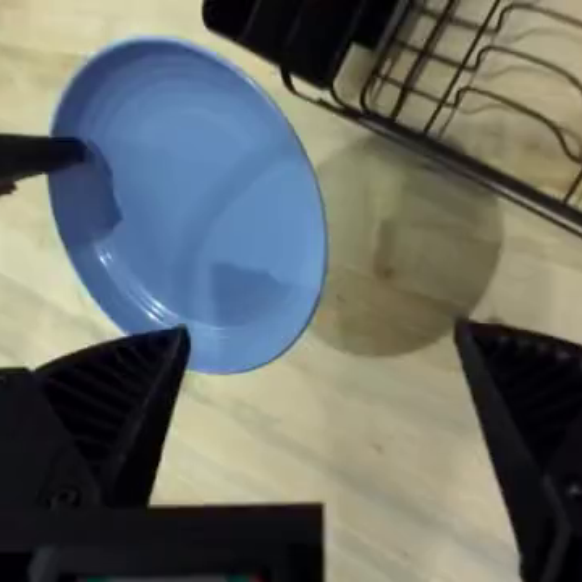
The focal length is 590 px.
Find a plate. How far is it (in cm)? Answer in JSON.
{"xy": [189, 212], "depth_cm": 32.1}
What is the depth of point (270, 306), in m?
0.302
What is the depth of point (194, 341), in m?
0.332
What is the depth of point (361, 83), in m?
0.470
